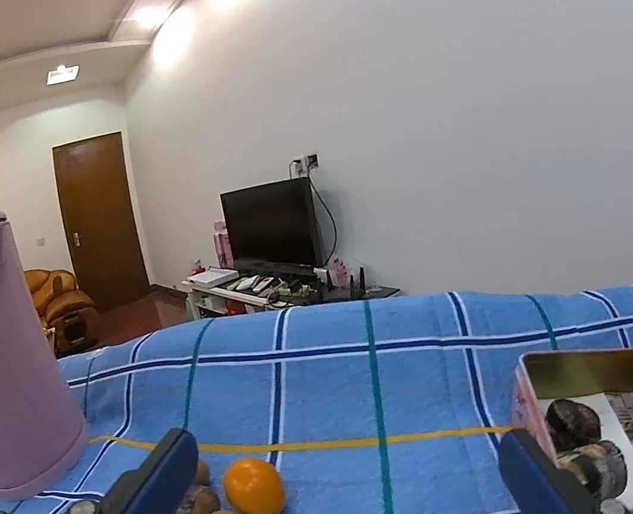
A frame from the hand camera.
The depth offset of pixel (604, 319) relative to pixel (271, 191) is -1.62 m.
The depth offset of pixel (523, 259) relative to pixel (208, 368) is 0.86 m.
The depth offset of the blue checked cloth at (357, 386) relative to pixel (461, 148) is -0.98 m.
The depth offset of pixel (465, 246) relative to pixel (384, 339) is 1.03 m.
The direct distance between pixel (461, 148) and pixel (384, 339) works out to 1.18 m.
